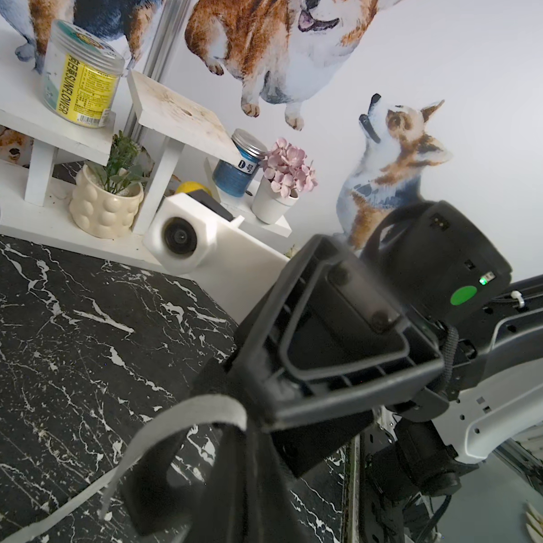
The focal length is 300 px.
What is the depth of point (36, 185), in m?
0.448
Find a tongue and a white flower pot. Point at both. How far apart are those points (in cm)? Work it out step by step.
Tongue: pixel (307, 21), depth ≈ 57.1 cm
White flower pot: pixel (270, 204), depth ≈ 49.1 cm
Difference in the image plane ≈ 34.7 cm
Depth difference = 57.1 - 49.1 = 8.0 cm
Total distance = √(difference in the image plane² + depth difference²) = √(34.7² + 8.0²) = 35.6 cm
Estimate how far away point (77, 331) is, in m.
0.384
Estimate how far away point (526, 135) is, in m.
0.519
